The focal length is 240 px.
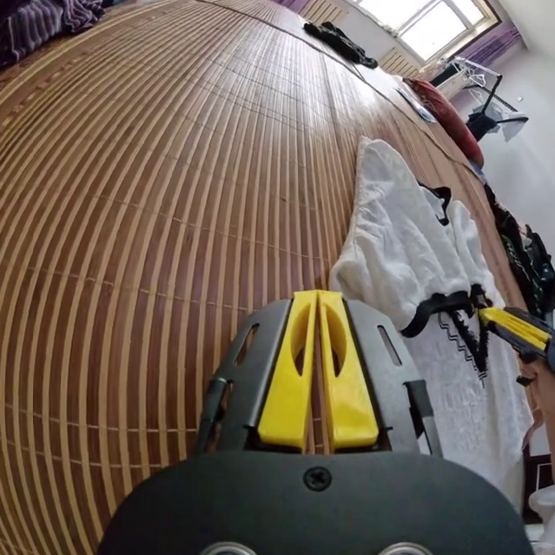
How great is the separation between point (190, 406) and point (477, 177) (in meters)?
1.747

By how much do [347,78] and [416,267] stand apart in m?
0.738

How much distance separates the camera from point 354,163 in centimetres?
39.8

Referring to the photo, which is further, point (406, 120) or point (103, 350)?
point (406, 120)

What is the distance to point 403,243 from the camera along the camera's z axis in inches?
13.03

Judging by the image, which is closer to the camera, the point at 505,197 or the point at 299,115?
the point at 299,115

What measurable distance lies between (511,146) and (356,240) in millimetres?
4679

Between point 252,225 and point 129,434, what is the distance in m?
0.203

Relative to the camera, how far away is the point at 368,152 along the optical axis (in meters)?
0.379

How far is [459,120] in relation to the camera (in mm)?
1275

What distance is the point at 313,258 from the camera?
261 millimetres

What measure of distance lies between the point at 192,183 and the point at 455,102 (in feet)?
16.459

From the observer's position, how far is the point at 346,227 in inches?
12.37

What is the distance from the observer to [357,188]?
347 mm

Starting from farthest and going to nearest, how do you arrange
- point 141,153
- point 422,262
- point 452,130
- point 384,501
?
point 452,130 → point 422,262 → point 141,153 → point 384,501

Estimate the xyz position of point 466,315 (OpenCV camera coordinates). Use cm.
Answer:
(36.6, 7.1, 37.8)

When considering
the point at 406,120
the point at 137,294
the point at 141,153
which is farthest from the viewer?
the point at 406,120

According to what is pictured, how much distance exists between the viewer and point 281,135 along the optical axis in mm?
327

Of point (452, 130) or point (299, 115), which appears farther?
point (452, 130)

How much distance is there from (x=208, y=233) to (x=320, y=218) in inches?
5.57

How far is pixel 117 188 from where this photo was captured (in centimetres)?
18.2

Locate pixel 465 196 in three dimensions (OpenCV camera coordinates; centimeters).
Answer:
(76.1, -35.4, 78.8)

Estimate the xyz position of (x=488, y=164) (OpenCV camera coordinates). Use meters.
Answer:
(3.350, -1.954, 2.781)
